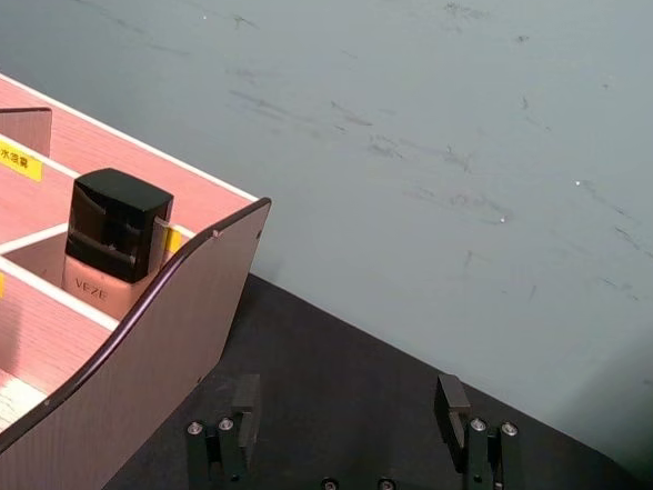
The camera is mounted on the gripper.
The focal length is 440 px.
What distance separates the point at (322, 230) from the camera? (Unit: meters) Number only.
Answer:
0.427
How far does the point at (88, 207) lie from the point of view of this shot? (Unit: meters) Number only.
Answer:
0.194
At what distance from the camera does the point at (330, 151) appear? (Unit: meters) Number only.
Answer:
0.399
How far from the camera would you say the point at (499, 412) is? (Unit: meters) Number only.
Answer:
0.401
